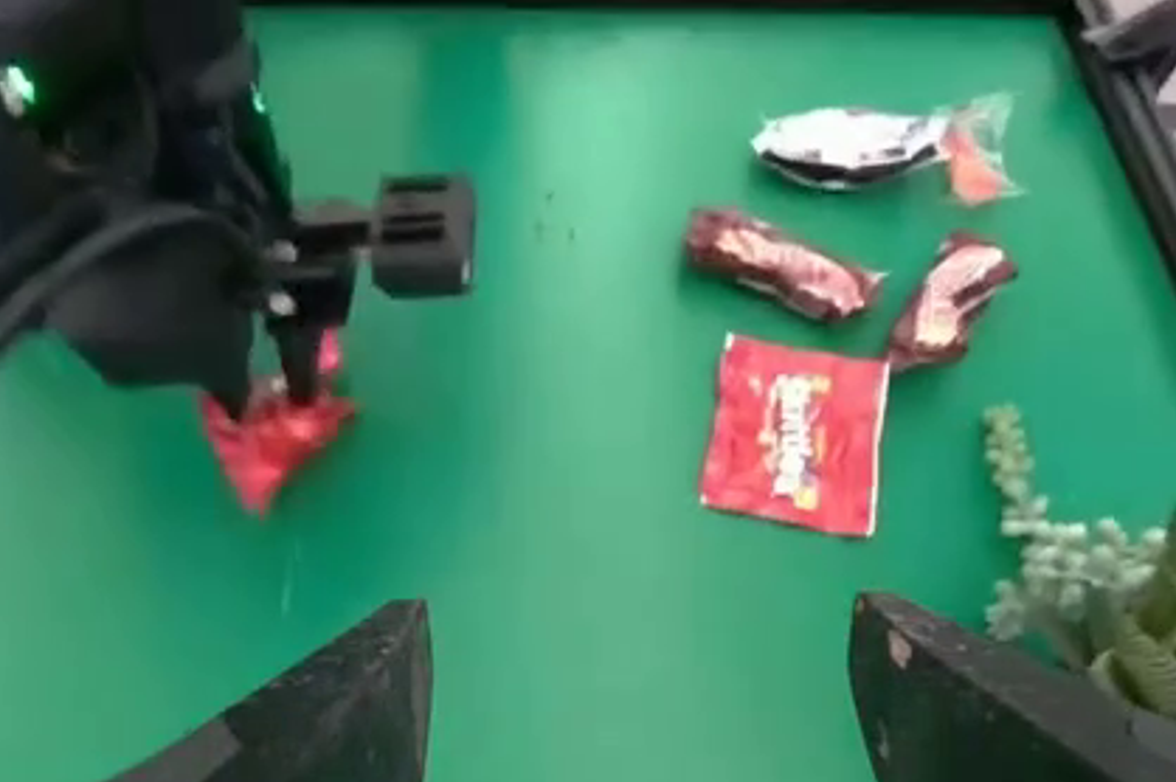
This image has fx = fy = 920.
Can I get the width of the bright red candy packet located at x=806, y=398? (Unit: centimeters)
Just about 7.1 cm.
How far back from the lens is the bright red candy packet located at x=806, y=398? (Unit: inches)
Its depth is about 15.8 in.
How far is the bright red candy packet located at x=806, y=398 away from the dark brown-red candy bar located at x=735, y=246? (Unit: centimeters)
About 8.1 cm.
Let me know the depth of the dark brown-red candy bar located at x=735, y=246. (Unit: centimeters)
That's 42.7 cm.
